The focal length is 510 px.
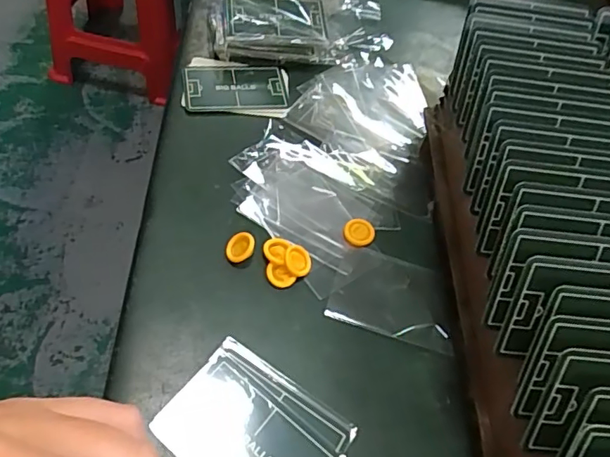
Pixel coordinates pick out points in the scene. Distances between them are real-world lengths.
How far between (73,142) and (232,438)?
1.28 meters

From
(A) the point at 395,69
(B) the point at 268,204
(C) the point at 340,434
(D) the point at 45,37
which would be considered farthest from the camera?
(D) the point at 45,37

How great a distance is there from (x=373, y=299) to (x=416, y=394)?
0.204 feet

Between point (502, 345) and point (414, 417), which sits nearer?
point (502, 345)

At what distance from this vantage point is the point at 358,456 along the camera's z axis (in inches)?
10.83

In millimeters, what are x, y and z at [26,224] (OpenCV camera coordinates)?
(-653, -9, 1160)

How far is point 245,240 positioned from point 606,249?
7.65 inches

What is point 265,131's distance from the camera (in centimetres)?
39.6

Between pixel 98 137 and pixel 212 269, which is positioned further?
pixel 98 137

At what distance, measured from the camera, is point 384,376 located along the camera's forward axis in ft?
1.01

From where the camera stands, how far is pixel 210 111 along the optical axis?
1.340 feet

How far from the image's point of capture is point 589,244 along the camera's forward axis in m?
0.24

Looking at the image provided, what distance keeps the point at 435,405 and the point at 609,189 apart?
14.7 centimetres

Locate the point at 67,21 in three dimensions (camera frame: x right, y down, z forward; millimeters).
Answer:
(-640, -560, 1345)

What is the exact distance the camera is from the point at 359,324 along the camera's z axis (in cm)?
32.4

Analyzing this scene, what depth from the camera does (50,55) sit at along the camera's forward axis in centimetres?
150.8

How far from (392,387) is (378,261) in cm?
8.6

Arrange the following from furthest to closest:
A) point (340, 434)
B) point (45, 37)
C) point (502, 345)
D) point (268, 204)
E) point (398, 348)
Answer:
point (45, 37), point (268, 204), point (398, 348), point (340, 434), point (502, 345)

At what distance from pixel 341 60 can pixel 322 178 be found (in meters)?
0.14

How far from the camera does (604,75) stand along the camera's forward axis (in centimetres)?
32.5

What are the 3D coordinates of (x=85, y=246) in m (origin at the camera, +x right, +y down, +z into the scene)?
(-0.515, 0.042, 1.172)

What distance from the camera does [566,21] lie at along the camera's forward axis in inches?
13.95

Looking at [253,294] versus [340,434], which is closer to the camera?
[340,434]
